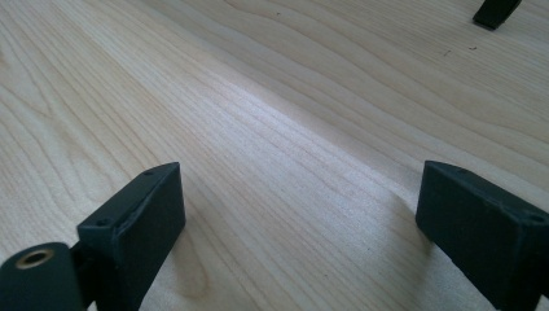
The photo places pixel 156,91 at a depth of 0.165 m.
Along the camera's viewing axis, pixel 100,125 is 0.152 m out.
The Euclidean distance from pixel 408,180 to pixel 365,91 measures 0.060 m.
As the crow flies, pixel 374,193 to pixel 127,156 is 0.125 m.
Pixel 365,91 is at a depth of 0.169 m.
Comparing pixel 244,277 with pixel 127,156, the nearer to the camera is pixel 244,277.
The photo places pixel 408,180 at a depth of 0.139 m.
